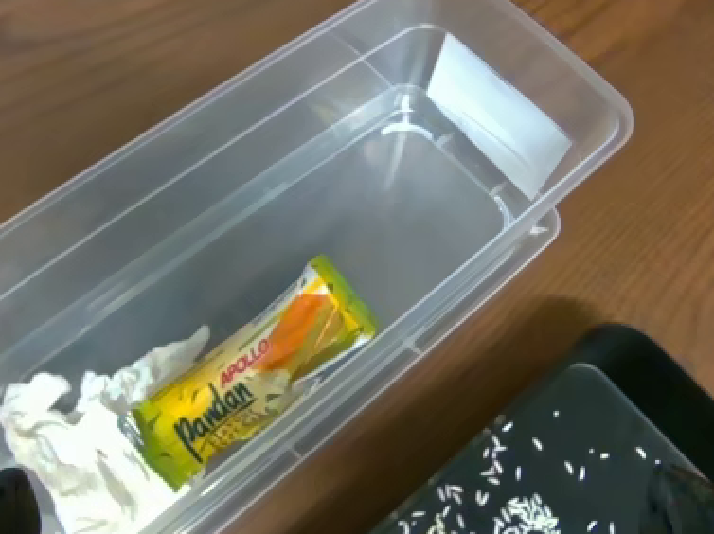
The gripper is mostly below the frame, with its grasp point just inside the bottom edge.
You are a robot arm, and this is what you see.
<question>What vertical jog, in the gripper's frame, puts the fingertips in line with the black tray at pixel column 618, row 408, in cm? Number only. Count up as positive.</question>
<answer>-11.6</answer>
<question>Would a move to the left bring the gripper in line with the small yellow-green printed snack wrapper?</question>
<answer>yes</answer>
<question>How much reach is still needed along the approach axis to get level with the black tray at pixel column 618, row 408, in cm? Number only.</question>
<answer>20.0</answer>
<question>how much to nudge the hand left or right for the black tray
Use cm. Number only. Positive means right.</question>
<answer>15.2</answer>
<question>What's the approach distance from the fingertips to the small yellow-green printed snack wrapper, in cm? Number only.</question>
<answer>18.2</answer>
